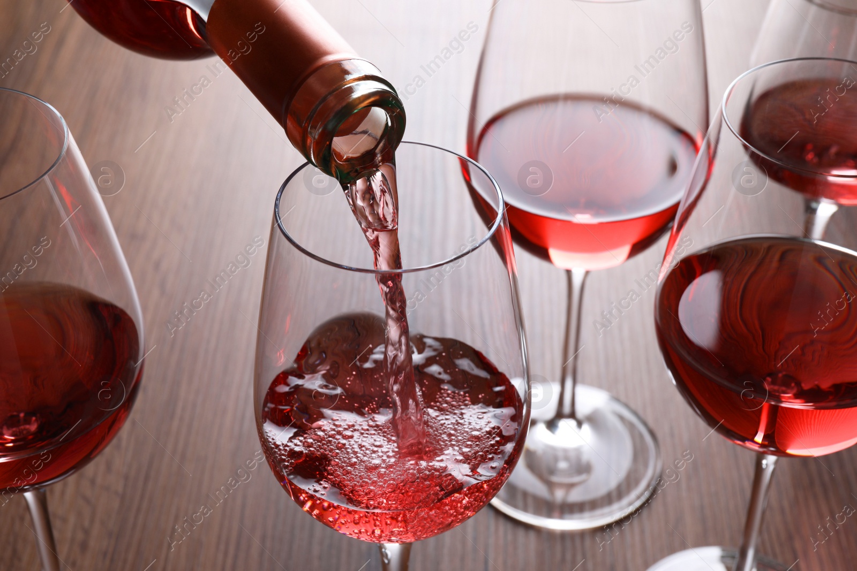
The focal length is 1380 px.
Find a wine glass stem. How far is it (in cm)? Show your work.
Position in the image: (571, 343)
Edge pixels: (565, 417), (578, 268)
Apparent size = √((578 − 565)² + (417 − 268)²) = 150 px
Physical size ≈ 5.7 cm
Distance = focal length × physical size ÷ apparent size = 1380 × 5.7 ÷ 150 = 52.4 cm
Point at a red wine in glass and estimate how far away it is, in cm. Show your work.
Position in the image: (362, 436)
Edge pixels: (262, 416), (519, 452)
Apparent size = √((519 − 262)² + (452 − 416)²) = 260 px
Physical size ≈ 7.7 cm
Distance = focal length × physical size ÷ apparent size = 1380 × 7.7 ÷ 260 = 40.9 cm
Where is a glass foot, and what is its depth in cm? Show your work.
Position in the image: (584, 466)
Edge pixels: (505, 513), (651, 429)
Apparent size = √((651 − 505)² + (513 − 429)²) = 168 px
Physical size ≈ 6.4 cm
Distance = focal length × physical size ÷ apparent size = 1380 × 6.4 ÷ 168 = 52.6 cm
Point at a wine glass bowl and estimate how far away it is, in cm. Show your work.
Position in the image: (351, 348)
Edge pixels: (392, 568), (405, 143)
Apparent size = √((405 − 392)² + (568 − 143)²) = 425 px
Physical size ≈ 12.5 cm
Distance = focal length × physical size ÷ apparent size = 1380 × 12.5 ÷ 425 = 40.6 cm
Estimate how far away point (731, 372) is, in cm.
41.9
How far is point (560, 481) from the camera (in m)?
0.521
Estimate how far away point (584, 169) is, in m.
0.491
